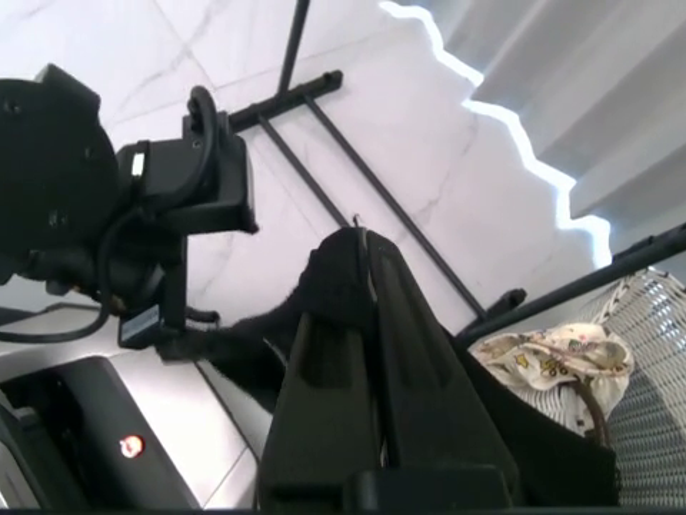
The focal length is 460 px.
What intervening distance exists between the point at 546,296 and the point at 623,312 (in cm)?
11.8

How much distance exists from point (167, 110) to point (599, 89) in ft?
3.337

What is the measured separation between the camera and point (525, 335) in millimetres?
591

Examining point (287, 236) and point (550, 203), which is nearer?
point (287, 236)

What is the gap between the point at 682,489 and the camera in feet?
2.419

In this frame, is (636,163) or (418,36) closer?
(636,163)

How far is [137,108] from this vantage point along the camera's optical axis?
1036 mm

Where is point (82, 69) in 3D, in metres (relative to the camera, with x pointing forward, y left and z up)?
(1.027, 0.602, 0.435)

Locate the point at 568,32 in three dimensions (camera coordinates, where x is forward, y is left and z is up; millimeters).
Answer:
(1122, -537, 538)

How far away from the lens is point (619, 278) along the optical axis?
0.669 metres

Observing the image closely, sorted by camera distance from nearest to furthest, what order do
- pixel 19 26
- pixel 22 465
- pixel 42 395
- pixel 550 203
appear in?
pixel 22 465 → pixel 42 395 → pixel 19 26 → pixel 550 203

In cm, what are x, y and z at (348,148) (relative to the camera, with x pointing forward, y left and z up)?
(115.6, -1.2, 27.3)

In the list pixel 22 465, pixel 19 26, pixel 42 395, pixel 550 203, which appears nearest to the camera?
pixel 22 465

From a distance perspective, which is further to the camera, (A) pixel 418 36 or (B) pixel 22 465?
(A) pixel 418 36

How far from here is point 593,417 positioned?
52.4 cm

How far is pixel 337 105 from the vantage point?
1.211 m

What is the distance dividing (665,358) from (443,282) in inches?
17.98

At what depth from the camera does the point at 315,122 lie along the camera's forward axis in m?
1.167

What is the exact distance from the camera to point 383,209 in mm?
1128

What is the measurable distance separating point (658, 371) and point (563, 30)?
81.2 centimetres

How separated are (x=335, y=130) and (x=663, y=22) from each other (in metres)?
0.720

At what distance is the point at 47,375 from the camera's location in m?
0.578

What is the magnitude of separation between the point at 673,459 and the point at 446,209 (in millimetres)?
673
